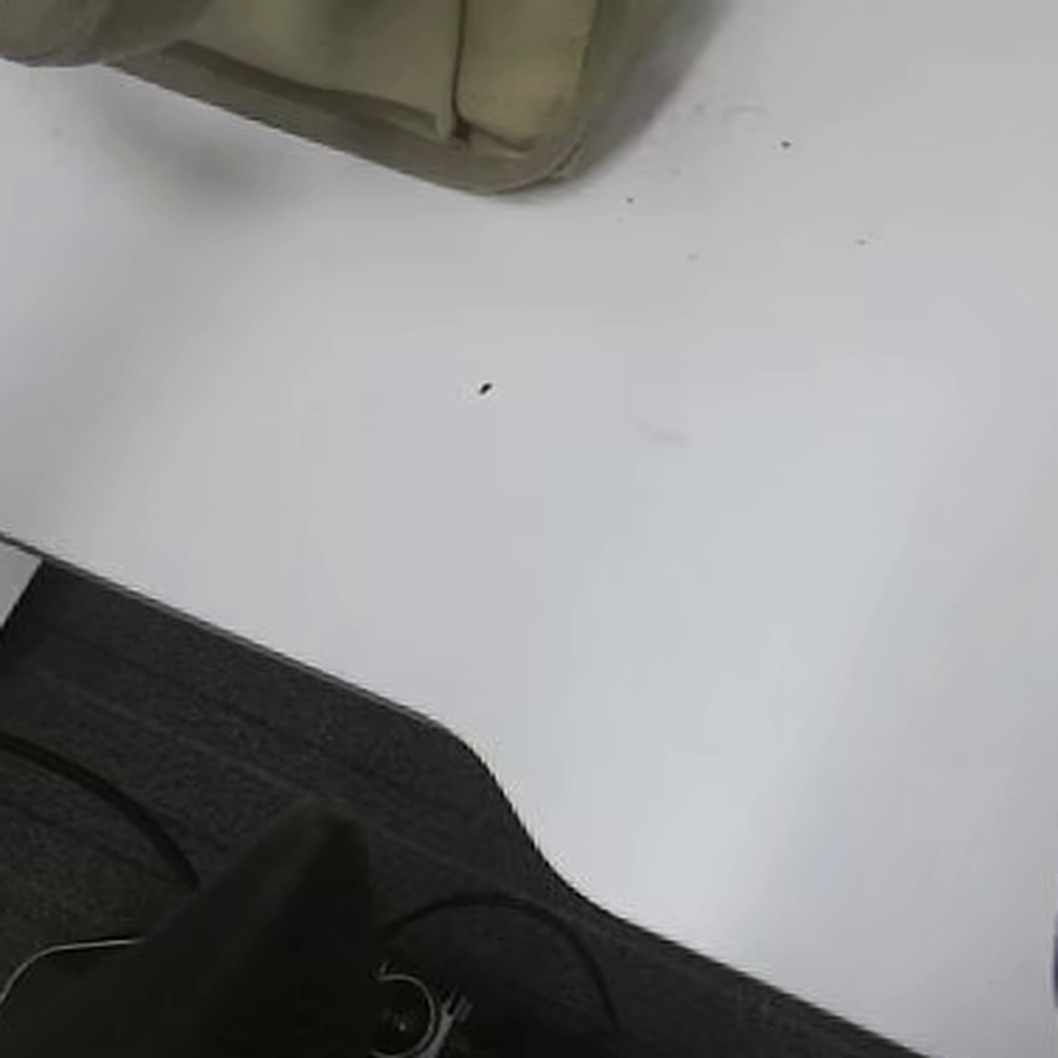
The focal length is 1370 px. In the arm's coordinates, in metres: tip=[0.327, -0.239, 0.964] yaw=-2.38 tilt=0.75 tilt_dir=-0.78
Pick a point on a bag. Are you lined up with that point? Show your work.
Bag: pixel (480, 96)
Going straight down, the gripper lands at: (735, 1053)
Offset right in the image ≈ -0.058 m
Offset up in the image ≈ 0.221 m
Image right, in the arm's axes = (cos(yaw), sin(yaw)) = (cos(-2.38), sin(-2.38)) = (-0.724, -0.690)
Image up, in the arm's axes = (-sin(yaw), cos(yaw)) = (0.690, -0.724)
Move = offset right × image right + offset up × image up = -0.058 × (-0.724, -0.690) + 0.221 × (0.690, -0.724) = (0.194, -0.120) m
Target = tip + move = (0.327, -0.239) + (0.194, -0.120) = (0.521, -0.359) m
Distance to move = √(0.194² + (-0.120)²) = 0.228 m
Lined up (within 0.02 m)? 0.228 ≥ 0.02, so no
